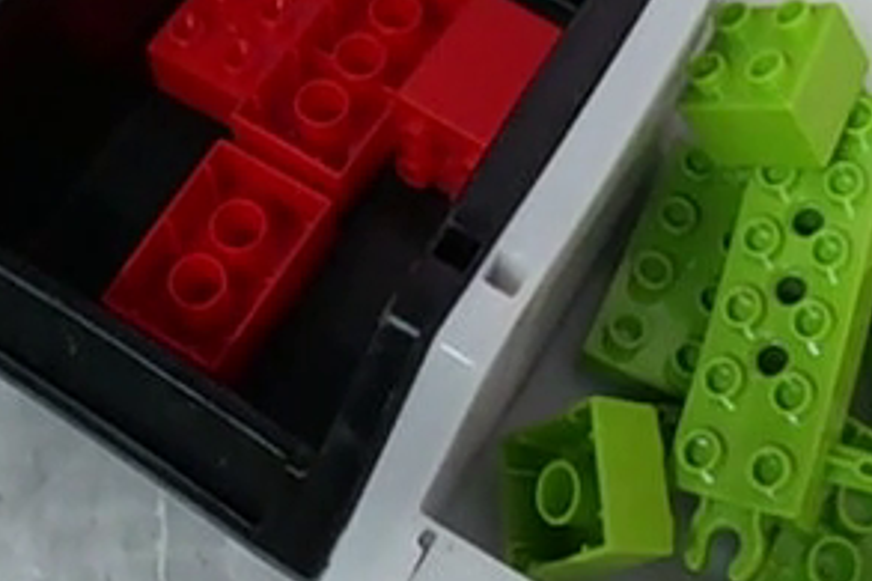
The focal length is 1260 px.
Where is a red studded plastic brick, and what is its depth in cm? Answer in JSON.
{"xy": [233, 248], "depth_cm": 27.9}
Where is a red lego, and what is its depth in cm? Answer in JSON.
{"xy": [224, 37], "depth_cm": 30.1}
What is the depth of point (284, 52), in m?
0.293
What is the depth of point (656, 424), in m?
0.253
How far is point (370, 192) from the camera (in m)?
0.305
